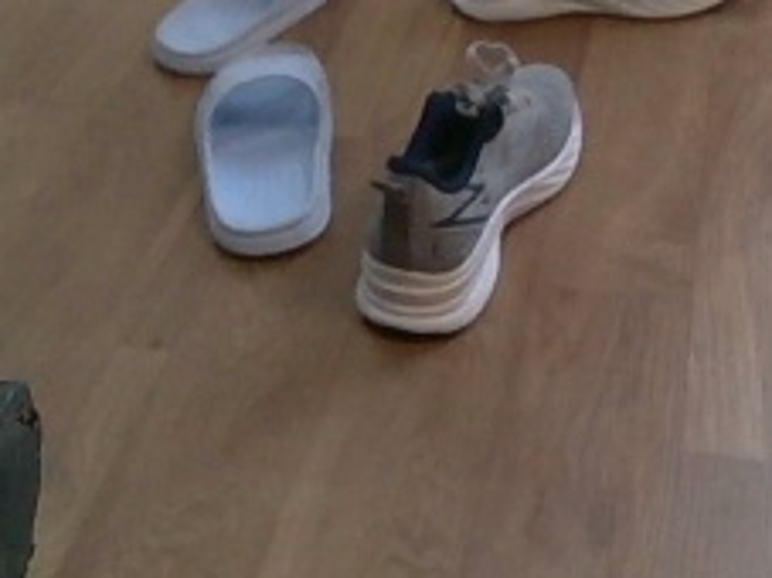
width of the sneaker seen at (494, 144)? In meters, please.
0.083 meters

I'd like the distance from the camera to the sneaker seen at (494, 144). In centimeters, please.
89.0 centimeters

